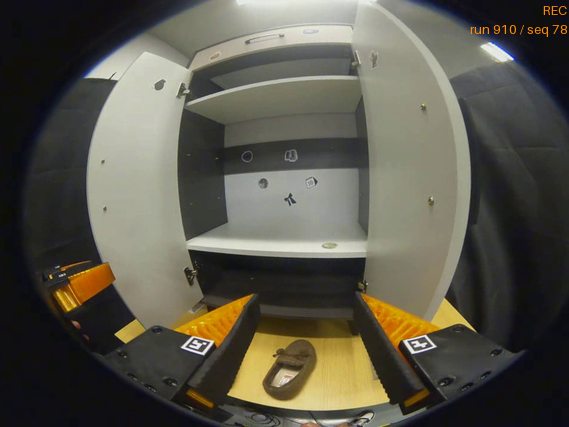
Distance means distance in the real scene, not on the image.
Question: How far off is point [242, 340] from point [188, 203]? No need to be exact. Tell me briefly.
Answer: Around 19 inches, point to point.

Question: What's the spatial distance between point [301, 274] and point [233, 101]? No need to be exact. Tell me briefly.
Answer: Approximately 27 inches.

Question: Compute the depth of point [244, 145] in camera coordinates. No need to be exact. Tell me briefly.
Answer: Close to 26 inches.

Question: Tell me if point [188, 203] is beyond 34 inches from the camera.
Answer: No

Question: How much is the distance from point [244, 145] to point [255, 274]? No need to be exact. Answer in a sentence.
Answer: It comes to 21 inches.

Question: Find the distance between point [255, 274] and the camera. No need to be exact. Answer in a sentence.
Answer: Point [255, 274] sits about 26 inches away.

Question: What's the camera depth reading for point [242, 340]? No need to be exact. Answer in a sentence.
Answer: The camera is 4 inches from point [242, 340].

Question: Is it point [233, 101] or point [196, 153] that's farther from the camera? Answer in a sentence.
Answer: Point [196, 153] is the more distant one.

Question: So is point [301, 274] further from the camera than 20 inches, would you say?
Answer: Yes

